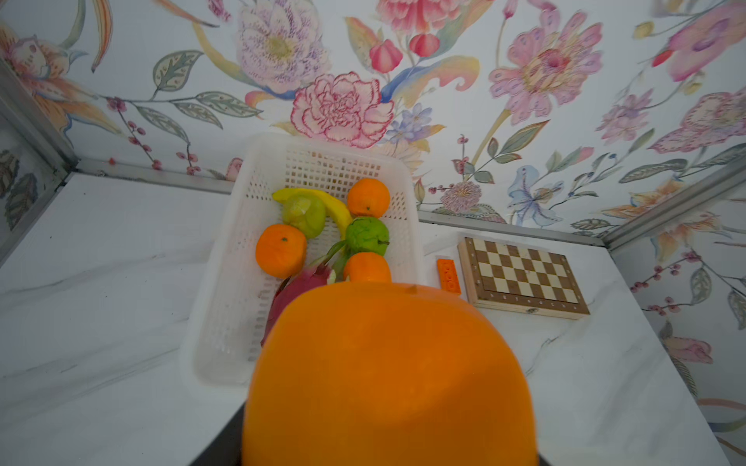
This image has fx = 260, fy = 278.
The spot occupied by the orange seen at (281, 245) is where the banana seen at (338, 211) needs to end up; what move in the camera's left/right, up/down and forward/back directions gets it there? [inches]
left: 2.9 in, down: 2.0 in and back: 3.0 in

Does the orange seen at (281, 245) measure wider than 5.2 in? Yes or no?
no

